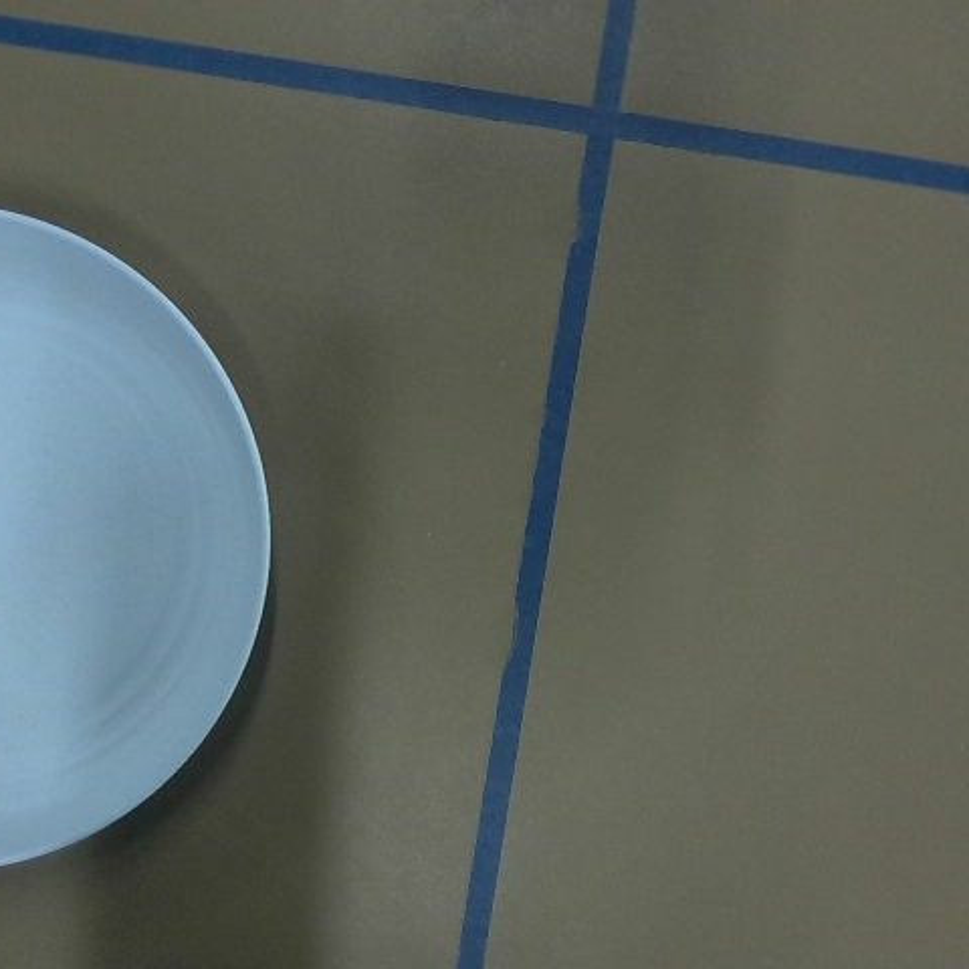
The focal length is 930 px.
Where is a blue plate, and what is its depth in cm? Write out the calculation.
Pixel: (5, 533)
Edge pixels: (42, 223), (42, 854)
Apparent size = 854 − 223 = 631 px
True size ≈ 21.9 cm
Distance = focal length × true size / apparent size = 930 × 21.9 / 631 = 32.3 cm
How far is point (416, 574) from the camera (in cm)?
34.9
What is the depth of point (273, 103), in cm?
34.4
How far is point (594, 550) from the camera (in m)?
0.349
